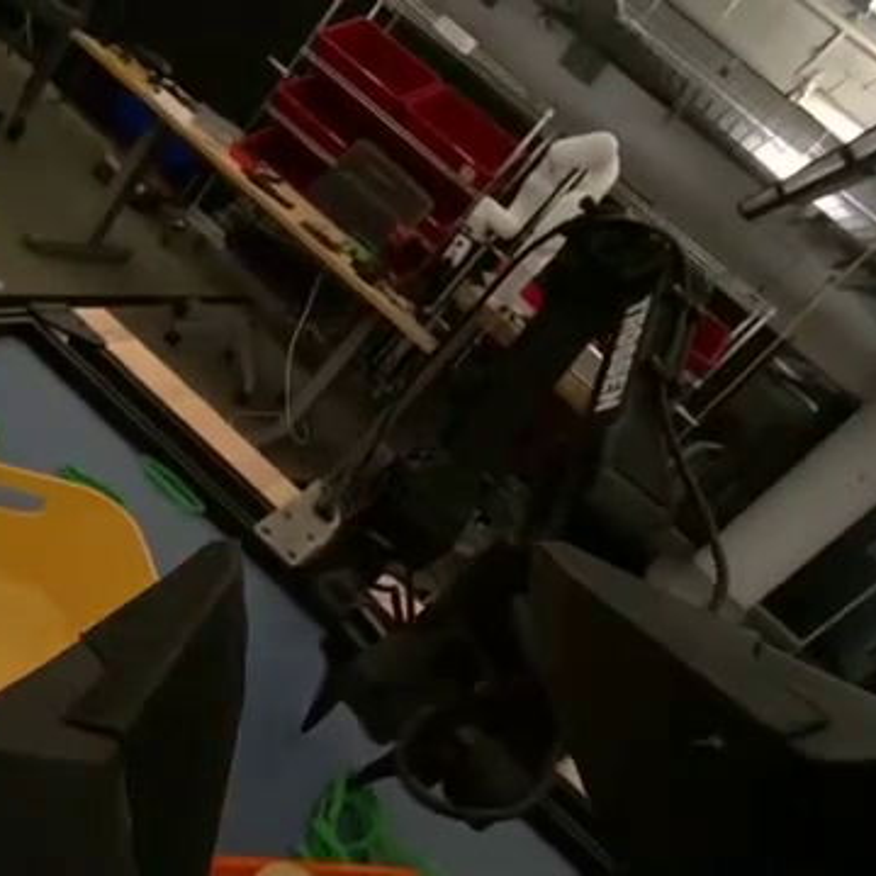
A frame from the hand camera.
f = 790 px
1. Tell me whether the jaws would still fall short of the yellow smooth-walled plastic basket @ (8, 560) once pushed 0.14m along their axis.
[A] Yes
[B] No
[A] Yes
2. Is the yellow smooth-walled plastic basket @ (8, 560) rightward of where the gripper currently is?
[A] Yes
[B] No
[B] No
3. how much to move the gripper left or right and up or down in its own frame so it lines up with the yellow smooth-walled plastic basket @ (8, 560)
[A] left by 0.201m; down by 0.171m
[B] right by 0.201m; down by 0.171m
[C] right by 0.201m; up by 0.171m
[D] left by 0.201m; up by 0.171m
[A] left by 0.201m; down by 0.171m
